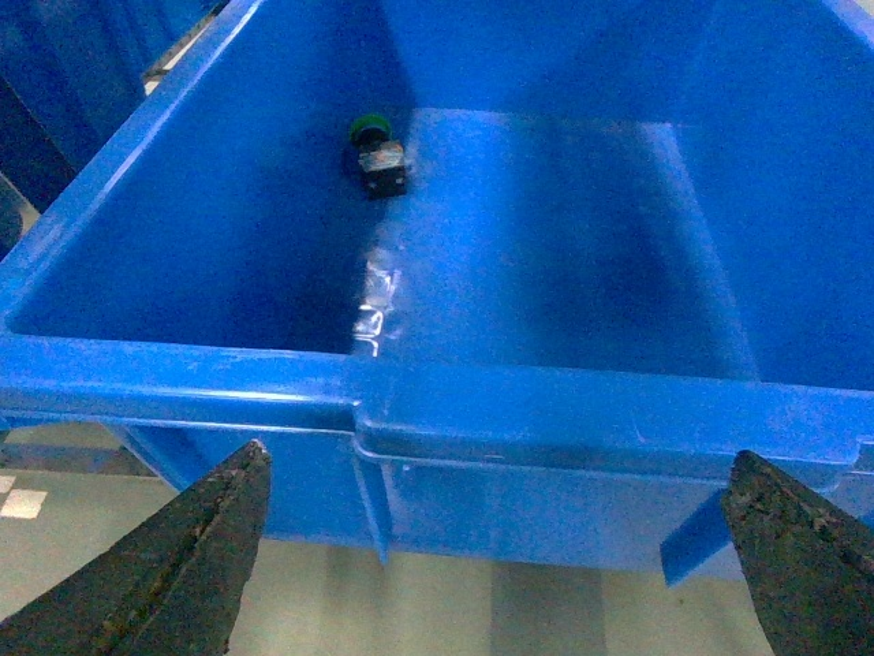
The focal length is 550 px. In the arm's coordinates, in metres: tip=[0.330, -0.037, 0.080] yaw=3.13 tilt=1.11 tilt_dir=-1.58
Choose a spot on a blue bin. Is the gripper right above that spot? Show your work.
Blue bin: at (708, 201)
Where the gripper would land: (461, 609)
Error right in the picture ≈ 0.208 m
Error up in the picture ≈ 0.320 m
Picture right, in the arm's axes = (cos(yaw), sin(yaw)) = (cos(3.13), sin(3.13)) = (-1.000, 0.012)
Picture up, in the arm's axes = (-sin(yaw), cos(yaw)) = (-0.012, -1.000)
Move = error right × picture right + error up × picture up = 0.208 × (-1.000, 0.012) + 0.320 × (-0.012, -1.000) = (-0.212, -0.318) m
Target = tip + move = (0.330, -0.037) + (-0.212, -0.318) = (0.118, -0.355) m
Length of the move = √((-0.212)² + (-0.318)²) = 0.382 m
Lined up (within 0.02 m)? 0.382 ≥ 0.02, so no
